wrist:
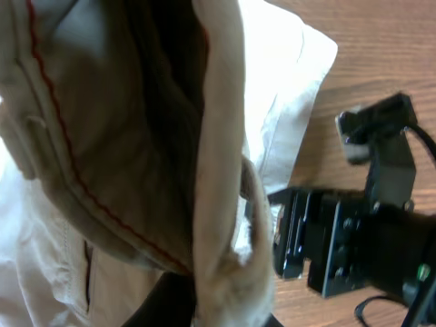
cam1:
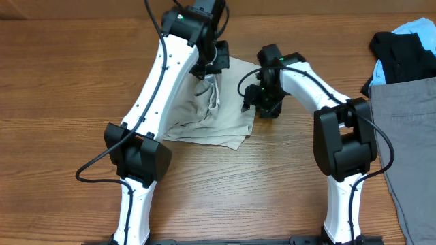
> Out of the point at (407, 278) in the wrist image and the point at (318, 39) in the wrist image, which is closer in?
the point at (407, 278) in the wrist image
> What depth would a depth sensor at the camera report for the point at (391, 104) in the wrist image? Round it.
around 21 centimetres
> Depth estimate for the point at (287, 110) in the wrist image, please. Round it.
around 27 centimetres
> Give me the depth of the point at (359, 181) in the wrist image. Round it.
around 32 centimetres
